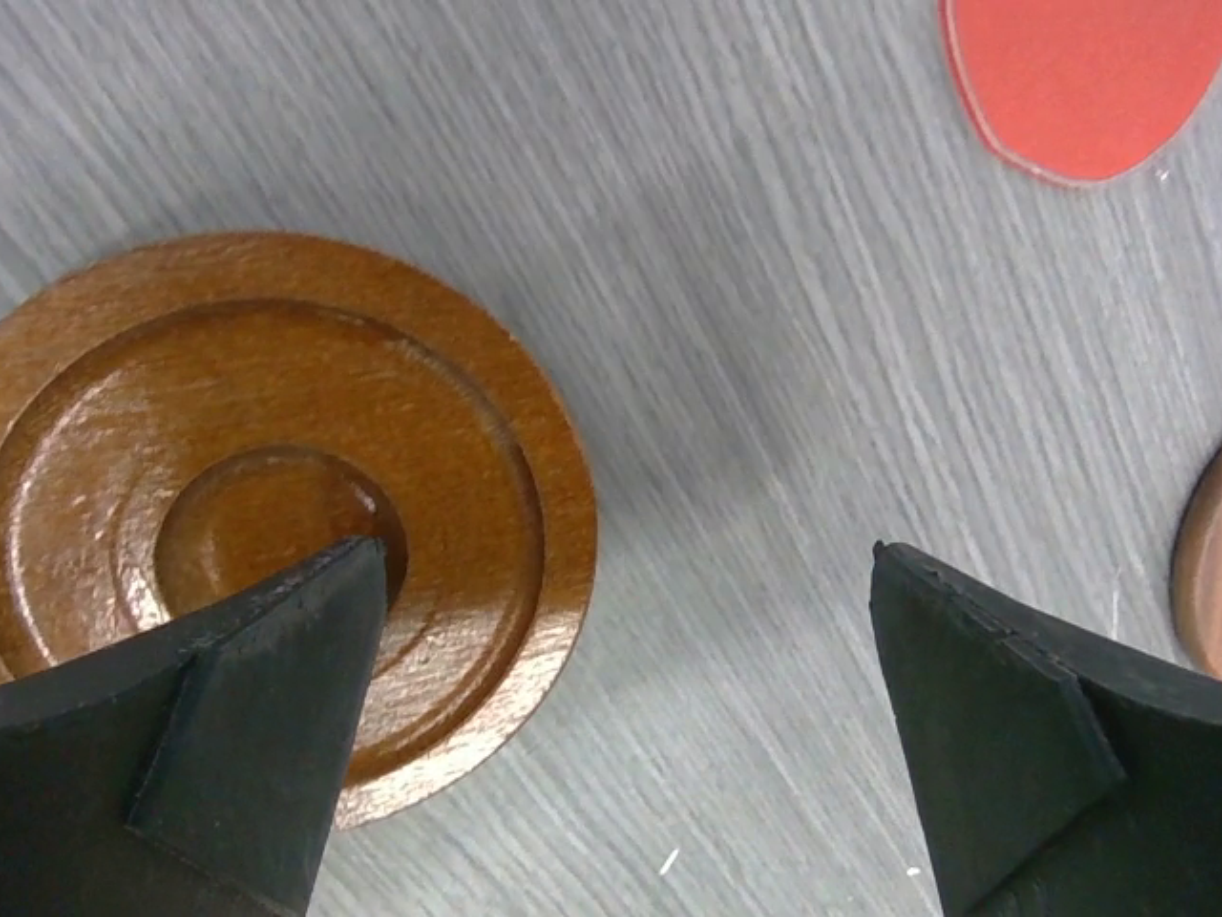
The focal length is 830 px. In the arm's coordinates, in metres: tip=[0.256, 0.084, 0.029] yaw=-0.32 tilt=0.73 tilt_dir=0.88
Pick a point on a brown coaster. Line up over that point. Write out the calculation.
Brown coaster: pixel (249, 400)
Where the gripper would land: (598, 535)
Offset right in the image ~ -0.061 m
Offset up in the image ~ 0.030 m
Image right, in the arm's axes = (cos(yaw), sin(yaw)) = (cos(-0.32), sin(-0.32)) = (0.949, -0.315)
Image up, in the arm's axes = (-sin(yaw), cos(yaw)) = (0.315, 0.949)
Move = offset right * image right + offset up * image up = -0.061 * (0.949, -0.315) + 0.030 * (0.315, 0.949) = (-0.048, 0.048) m
New position = tip + move = (0.256, 0.084) + (-0.048, 0.048) = (0.208, 0.132) m
Distance to move = sqrt((-0.048)**2 + 0.048**2) = 0.068 m
Lined up to begin with (within 0.02 m)? 0.068 >= 0.02, so no
